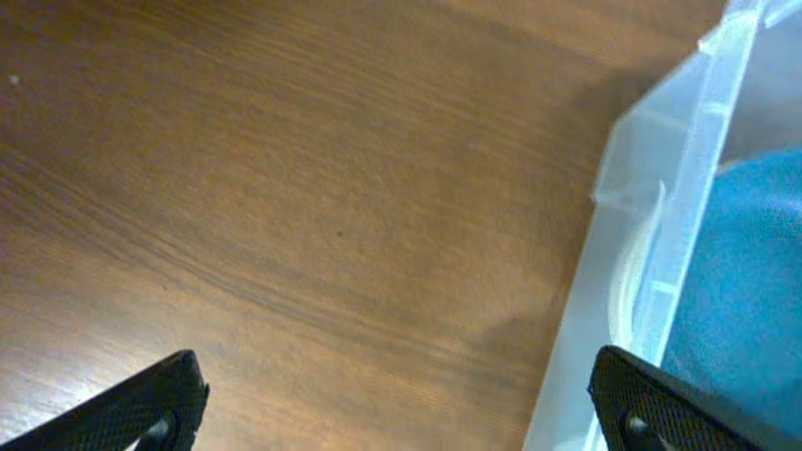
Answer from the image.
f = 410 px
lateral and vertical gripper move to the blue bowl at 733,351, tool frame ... 23 cm right and 13 cm down
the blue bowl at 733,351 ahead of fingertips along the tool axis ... 14 cm
